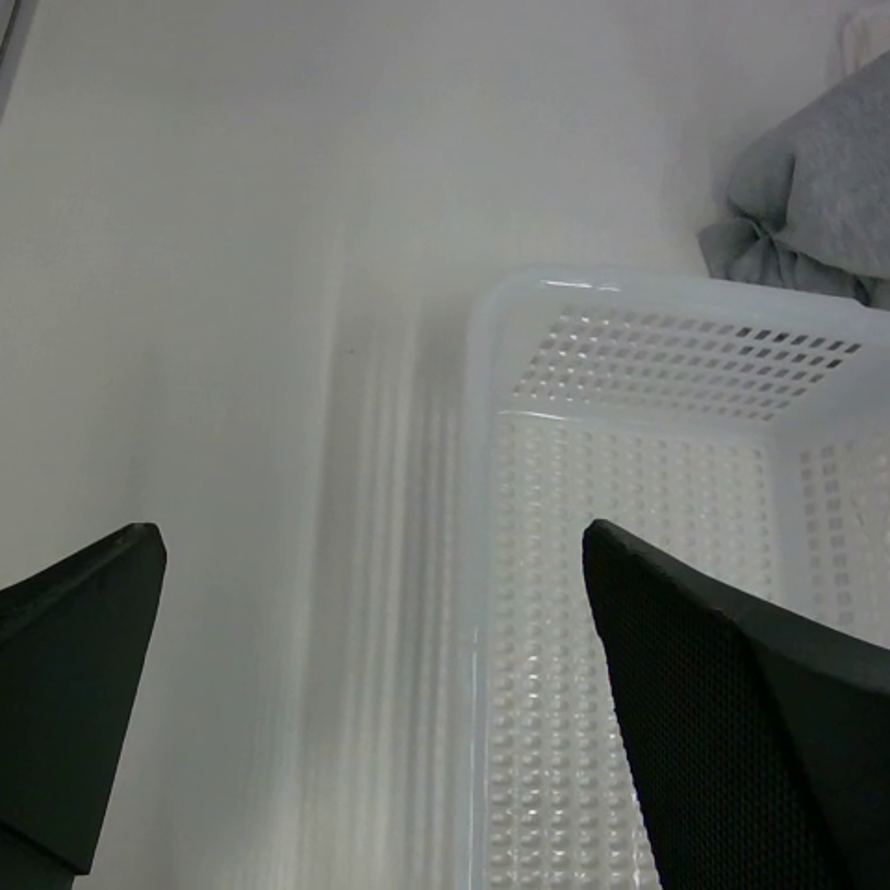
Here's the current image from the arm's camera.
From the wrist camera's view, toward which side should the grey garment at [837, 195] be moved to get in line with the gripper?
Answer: Left.
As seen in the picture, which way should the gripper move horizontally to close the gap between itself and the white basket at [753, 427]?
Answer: Right.
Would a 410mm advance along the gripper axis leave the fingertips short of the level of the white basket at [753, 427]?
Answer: No.
